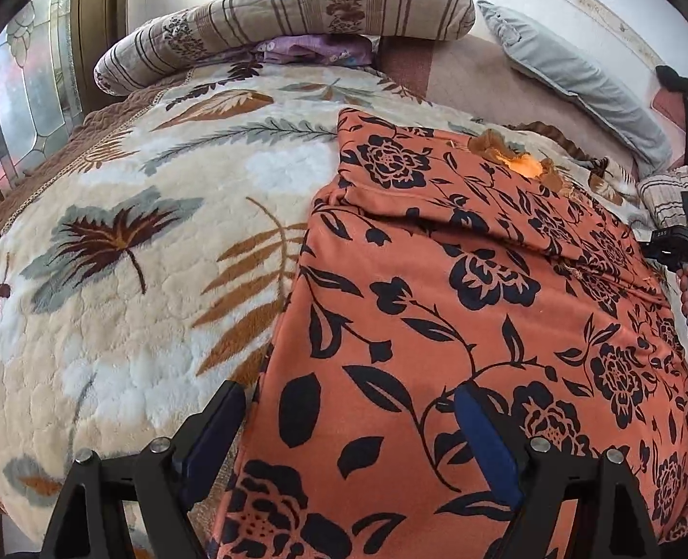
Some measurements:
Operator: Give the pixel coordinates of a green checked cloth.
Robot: I don't see a green checked cloth.
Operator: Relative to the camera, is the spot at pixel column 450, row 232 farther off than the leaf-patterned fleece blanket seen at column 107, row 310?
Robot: Yes.
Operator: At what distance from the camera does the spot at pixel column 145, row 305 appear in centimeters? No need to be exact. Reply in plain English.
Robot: The camera's distance to the spot at pixel column 145, row 305 comes out to 14cm.
